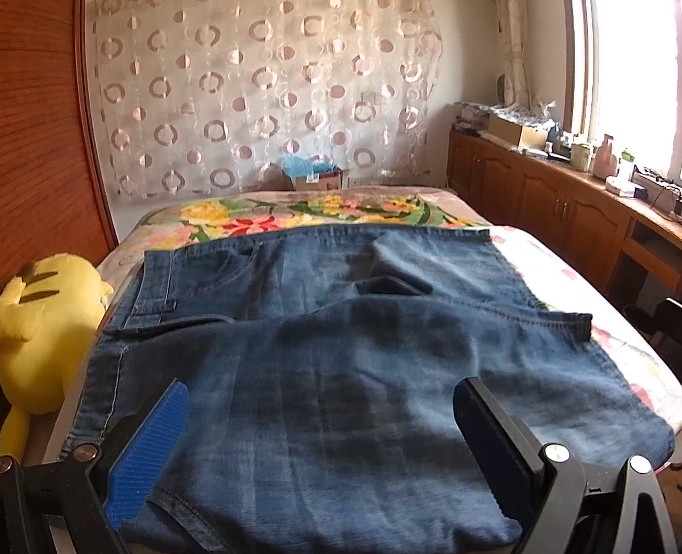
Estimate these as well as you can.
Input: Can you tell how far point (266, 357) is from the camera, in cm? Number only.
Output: 23.9
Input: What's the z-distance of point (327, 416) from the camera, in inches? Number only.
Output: 8.3
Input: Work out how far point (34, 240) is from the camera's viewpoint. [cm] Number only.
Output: 61.9
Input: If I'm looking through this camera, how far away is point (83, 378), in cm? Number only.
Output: 25.4
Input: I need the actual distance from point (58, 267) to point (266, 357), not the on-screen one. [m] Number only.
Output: 0.614
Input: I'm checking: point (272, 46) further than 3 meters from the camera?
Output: No.
